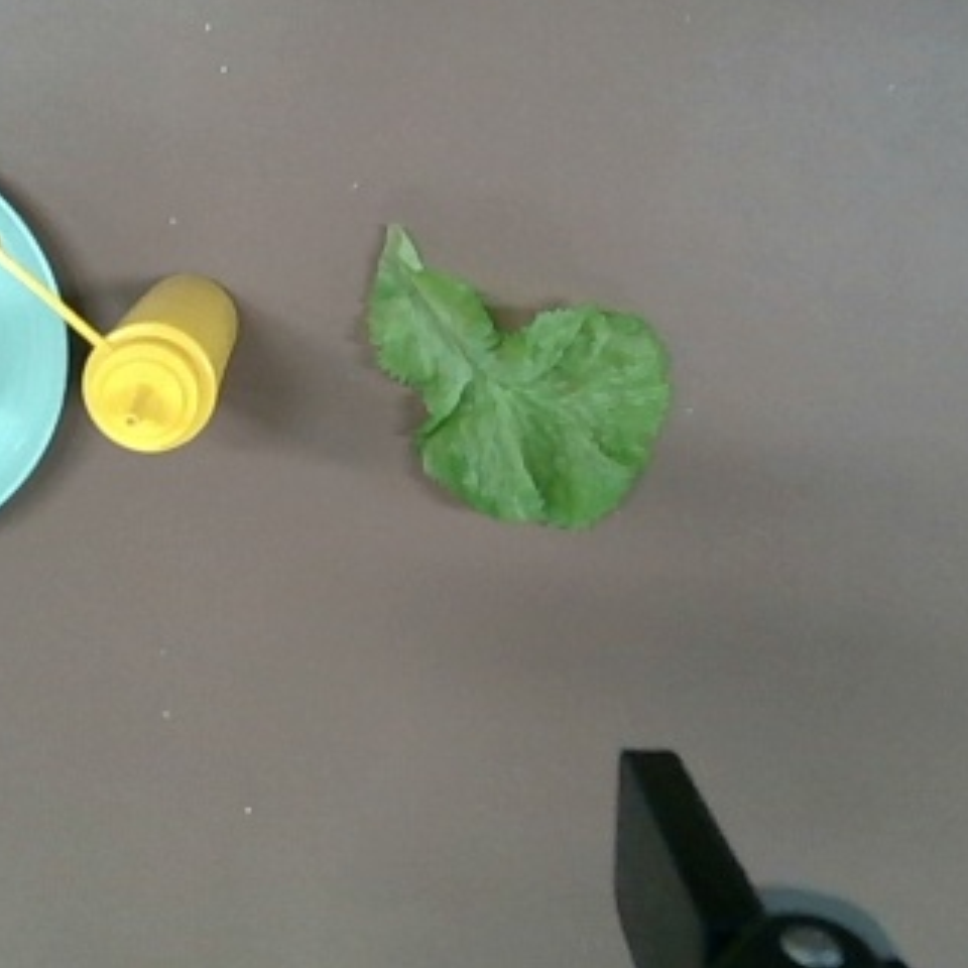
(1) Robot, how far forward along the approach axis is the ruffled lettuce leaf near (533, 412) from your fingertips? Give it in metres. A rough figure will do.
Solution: 0.39 metres.
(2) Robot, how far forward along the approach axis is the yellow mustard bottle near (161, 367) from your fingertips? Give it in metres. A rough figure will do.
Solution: 0.24 metres.
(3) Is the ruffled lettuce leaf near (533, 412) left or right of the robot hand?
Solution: Right.
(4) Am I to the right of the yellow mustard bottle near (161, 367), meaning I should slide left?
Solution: Yes.
